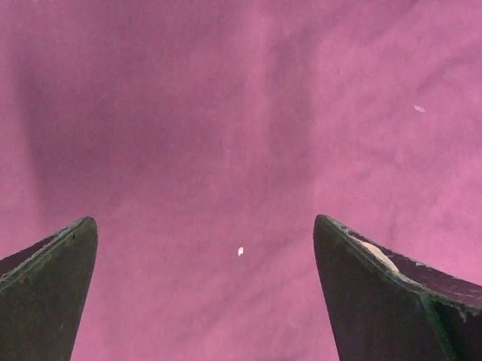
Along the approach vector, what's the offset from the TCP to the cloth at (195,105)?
7.3 cm
